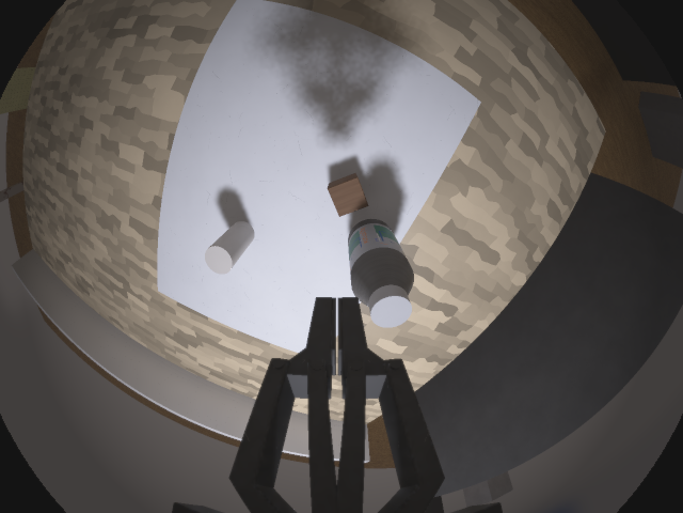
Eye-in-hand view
1. What's nearer the camera in this picture, the cylinder at [229, 247] or the bottle at [380, 273]?
The bottle
2. If I'm looking through this camera, how far away is the spot at [261, 90] in centimetres?
18.7 cm
3. camera to the cube at [347, 195] distance pls
Use centimetres.
21.3 cm
4. Which is closer: the spot at [85, 314], the spot at [203, 185]?
The spot at [203, 185]
5. What is the distance between the camera and the spot at [429, 152] in centimetres?
22.0 cm
